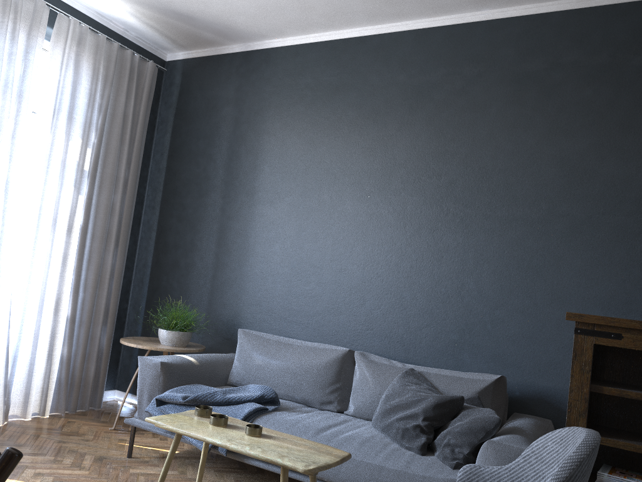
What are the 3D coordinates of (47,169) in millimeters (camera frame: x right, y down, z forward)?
(-1853, -542, 3764)

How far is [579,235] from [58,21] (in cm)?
362

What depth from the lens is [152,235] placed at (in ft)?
15.4

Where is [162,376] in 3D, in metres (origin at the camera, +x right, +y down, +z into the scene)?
(-0.94, 0.75, 3.29)

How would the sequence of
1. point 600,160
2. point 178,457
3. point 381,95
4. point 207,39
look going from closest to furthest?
point 600,160
point 178,457
point 381,95
point 207,39

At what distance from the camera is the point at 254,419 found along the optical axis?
297cm

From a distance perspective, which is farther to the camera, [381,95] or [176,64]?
[176,64]

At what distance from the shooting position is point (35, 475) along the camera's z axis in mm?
2843

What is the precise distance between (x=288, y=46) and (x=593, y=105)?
2231 mm

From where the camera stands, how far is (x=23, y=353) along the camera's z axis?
3766mm

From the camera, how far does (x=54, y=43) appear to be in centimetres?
380

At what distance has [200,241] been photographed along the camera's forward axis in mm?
4432

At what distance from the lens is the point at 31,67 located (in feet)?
11.9

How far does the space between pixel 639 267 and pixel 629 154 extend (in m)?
0.61

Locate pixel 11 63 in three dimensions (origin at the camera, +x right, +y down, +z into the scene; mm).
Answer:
(-1947, -1171, 3499)

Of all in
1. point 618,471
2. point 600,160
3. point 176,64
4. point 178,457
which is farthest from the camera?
point 176,64

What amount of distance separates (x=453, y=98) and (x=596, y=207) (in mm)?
1109

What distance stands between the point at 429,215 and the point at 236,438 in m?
2.02

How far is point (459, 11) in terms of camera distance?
3.56m

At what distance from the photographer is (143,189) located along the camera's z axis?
478 cm

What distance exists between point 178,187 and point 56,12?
1521mm

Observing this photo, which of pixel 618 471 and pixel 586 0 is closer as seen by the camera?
pixel 618 471
